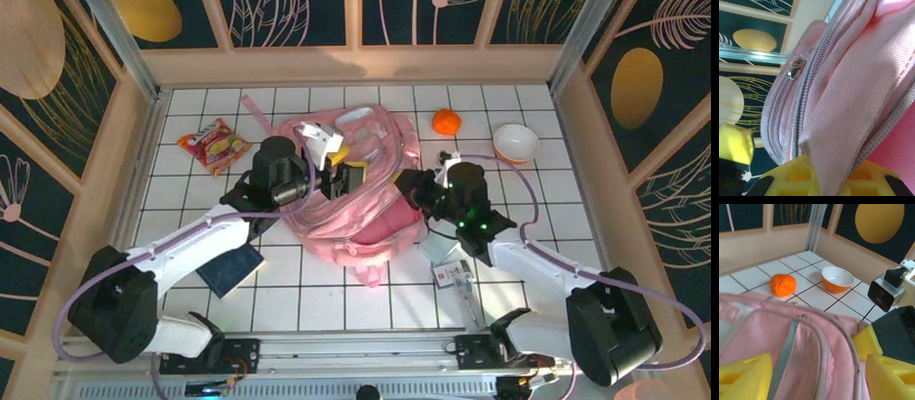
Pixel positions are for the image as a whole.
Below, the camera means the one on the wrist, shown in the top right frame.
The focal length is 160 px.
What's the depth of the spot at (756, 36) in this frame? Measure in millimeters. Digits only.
707
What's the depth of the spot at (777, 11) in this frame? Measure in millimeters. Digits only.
578
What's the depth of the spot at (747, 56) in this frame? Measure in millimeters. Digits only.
796
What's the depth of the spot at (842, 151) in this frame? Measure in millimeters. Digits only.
61
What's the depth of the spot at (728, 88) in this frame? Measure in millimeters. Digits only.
745
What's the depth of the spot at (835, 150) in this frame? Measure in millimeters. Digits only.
62
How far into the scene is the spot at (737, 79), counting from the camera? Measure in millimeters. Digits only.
768
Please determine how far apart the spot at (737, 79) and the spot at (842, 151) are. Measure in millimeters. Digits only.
810
